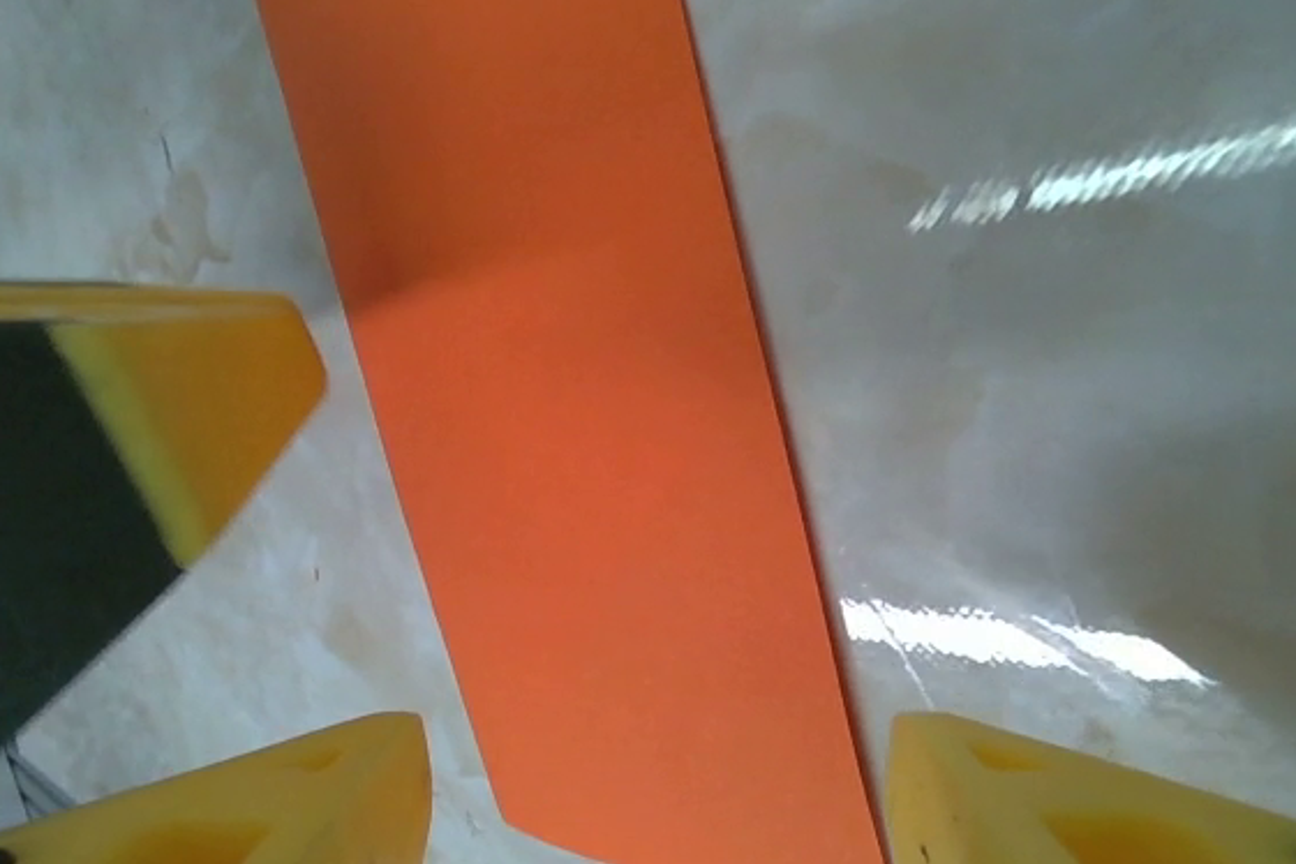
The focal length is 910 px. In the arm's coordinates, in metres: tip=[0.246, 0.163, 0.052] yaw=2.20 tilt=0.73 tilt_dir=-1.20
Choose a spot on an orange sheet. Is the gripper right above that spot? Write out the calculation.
Orange sheet: at (472, 8)
Where the gripper would land: (867, 601)
Gap right in the picture ≈ -0.074 m
Gap up in the picture ≈ 0.082 m
Picture right, in the arm's axes = (cos(yaw), sin(yaw)) = (cos(2.20), sin(2.20)) = (-0.589, 0.808)
Picture up, in the arm's axes = (-sin(yaw), cos(yaw)) = (-0.808, -0.589)
Move = gap right · picture right + gap up · picture up = -0.074 · (-0.589, 0.808) + 0.082 · (-0.808, -0.589) = (-0.023, -0.108) m
Target = tip + move = (0.246, 0.163) + (-0.023, -0.108) = (0.223, 0.055) m
Length of the move = √((-0.023)² + (-0.108)²) = 0.110 m
Lined up (within 0.02 m)? 0.110 ≥ 0.02, so no
